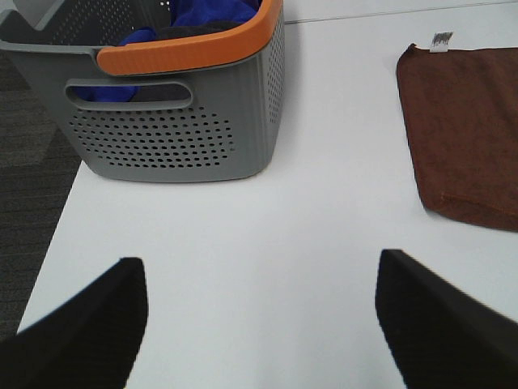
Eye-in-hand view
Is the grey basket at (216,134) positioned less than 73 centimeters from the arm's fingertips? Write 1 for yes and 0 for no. 1
